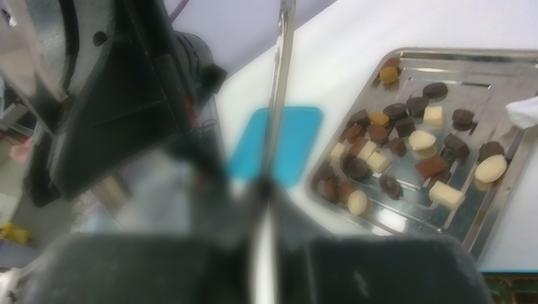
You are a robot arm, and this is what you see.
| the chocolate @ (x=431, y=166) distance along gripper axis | 14.4 cm |
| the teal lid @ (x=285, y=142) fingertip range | 42.3 cm |
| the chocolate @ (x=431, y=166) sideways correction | Right 23.0 cm |
